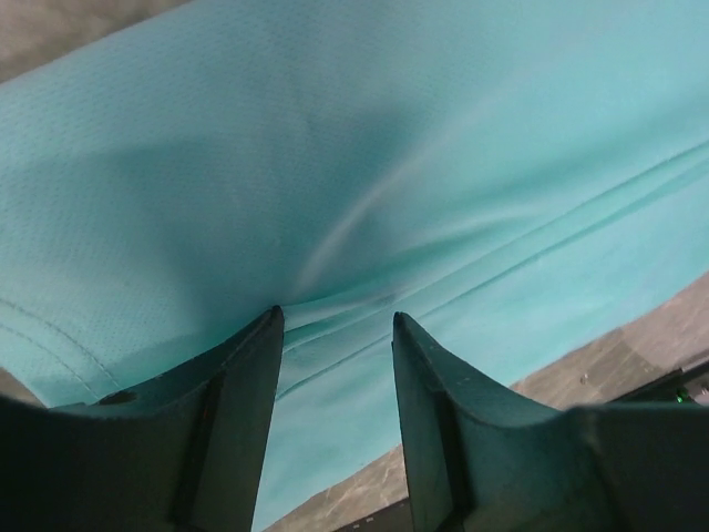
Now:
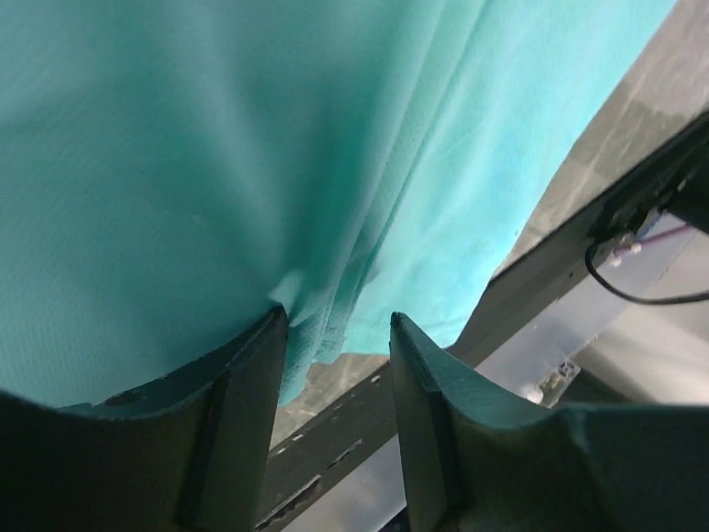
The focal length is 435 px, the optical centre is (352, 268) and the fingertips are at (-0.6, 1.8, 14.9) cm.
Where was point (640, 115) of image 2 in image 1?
[633, 365]
